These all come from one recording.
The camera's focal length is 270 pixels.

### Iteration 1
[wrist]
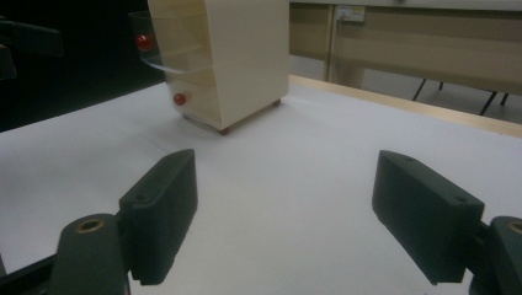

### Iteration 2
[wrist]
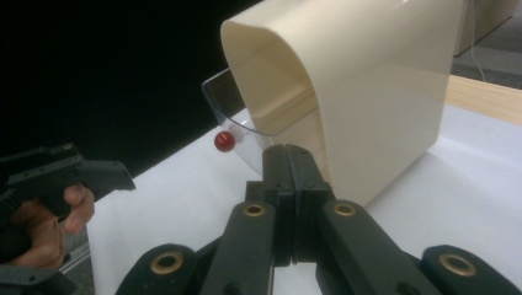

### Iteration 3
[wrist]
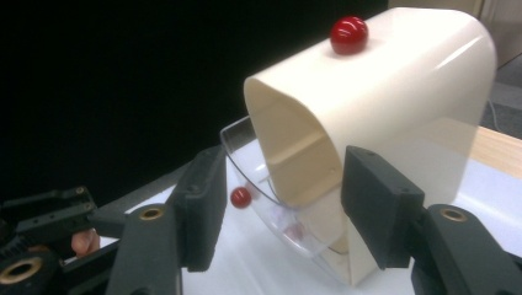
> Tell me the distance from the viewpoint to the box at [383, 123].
approx. 16.4 centimetres
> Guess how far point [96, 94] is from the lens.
approx. 90.6 centimetres
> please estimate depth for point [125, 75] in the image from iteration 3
approx. 91.3 centimetres
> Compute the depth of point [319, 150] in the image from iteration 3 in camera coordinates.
approx. 30.4 centimetres
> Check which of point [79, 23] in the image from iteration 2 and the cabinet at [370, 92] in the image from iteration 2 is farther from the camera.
point [79, 23] in the image from iteration 2
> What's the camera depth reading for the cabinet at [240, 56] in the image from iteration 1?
approx. 35.4 centimetres
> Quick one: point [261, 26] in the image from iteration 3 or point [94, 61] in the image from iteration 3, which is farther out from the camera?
point [261, 26] in the image from iteration 3
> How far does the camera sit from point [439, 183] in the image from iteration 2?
approx. 28.5 centimetres
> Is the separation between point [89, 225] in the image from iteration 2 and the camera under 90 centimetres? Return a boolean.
true
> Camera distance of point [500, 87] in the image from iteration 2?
approx. 38.7 centimetres
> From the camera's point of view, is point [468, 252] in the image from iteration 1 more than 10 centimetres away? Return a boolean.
false
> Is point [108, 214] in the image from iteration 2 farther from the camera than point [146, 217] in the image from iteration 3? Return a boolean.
true
